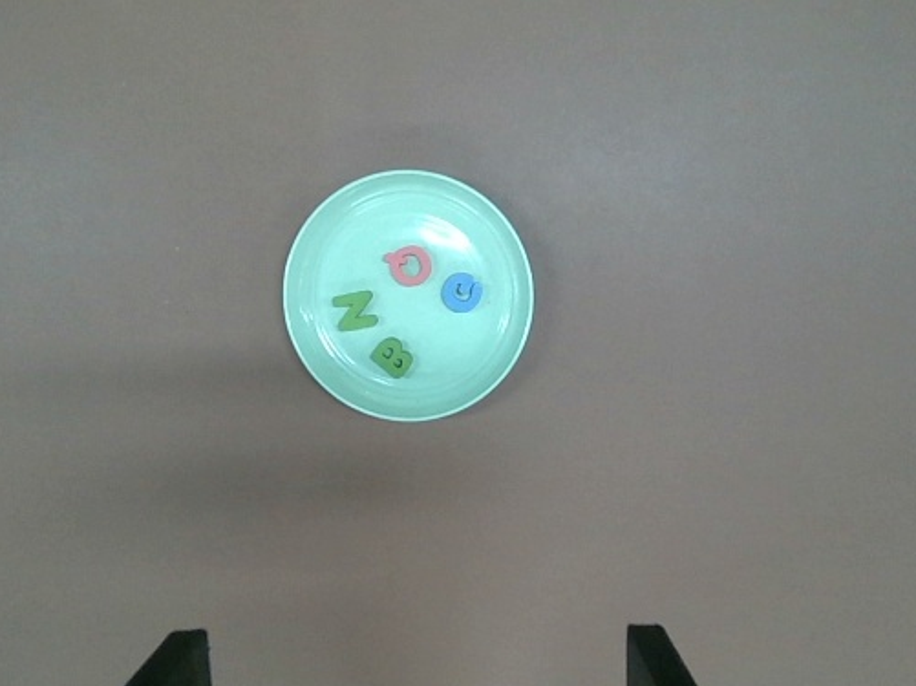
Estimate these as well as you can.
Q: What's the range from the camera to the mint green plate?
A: It's about 579mm away.
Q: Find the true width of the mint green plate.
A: 198mm wide.
